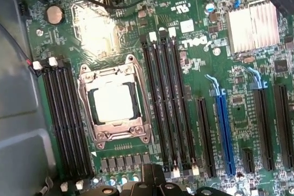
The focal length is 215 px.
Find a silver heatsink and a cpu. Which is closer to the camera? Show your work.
Silver heatsink: at (252, 25), depth ≈ 21.4 cm
Cpu: at (114, 102), depth ≈ 24.6 cm
Compare the depths: 21.4 < 24.6
Answer: silver heatsink
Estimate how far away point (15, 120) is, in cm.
21.9
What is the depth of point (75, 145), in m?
0.265
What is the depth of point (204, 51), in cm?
23.2
